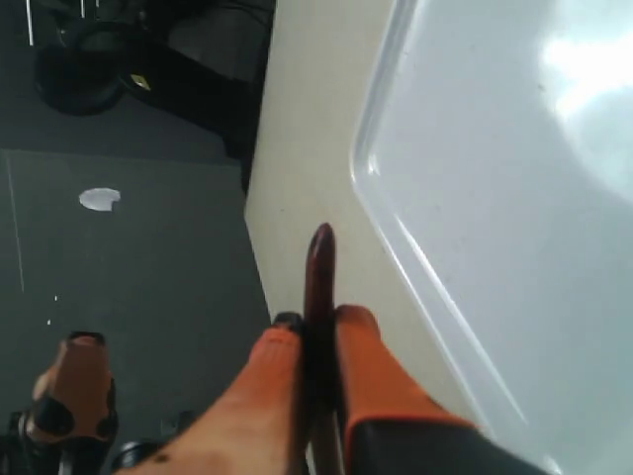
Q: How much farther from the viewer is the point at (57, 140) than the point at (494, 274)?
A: ~1233mm
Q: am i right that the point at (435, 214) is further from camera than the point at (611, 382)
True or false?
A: True
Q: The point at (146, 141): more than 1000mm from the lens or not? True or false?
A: True
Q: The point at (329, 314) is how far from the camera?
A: ~109mm
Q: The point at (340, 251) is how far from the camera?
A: ~405mm
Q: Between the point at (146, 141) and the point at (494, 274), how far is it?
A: ~1437mm
